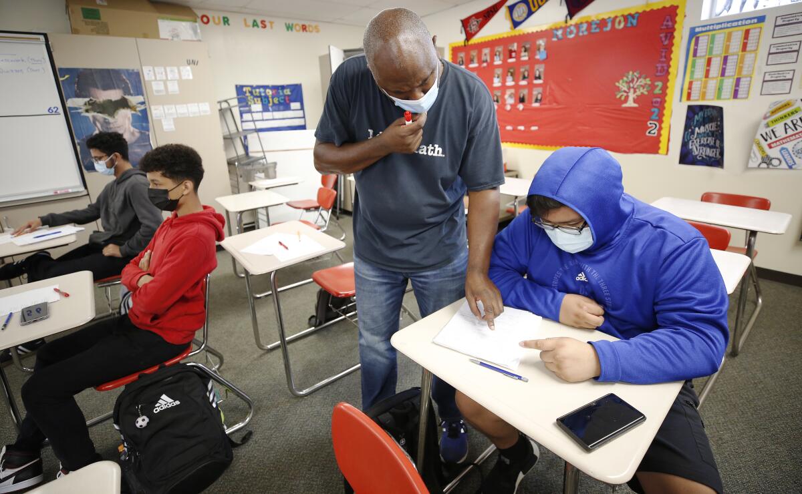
How big is the eyeglasses located at column 561, row 227 along its longest side?
[a] 4 centimeters
[b] 2 centimeters
[c] 13 centimeters
[d] 7 centimeters
=> c
Can you estimate how wide the smartphone on desk located at column 600, row 421 actually is?
[a] 2 centimeters
[b] 1 centimeter
[c] 8 centimeters
[d] 4 centimeters
=> c
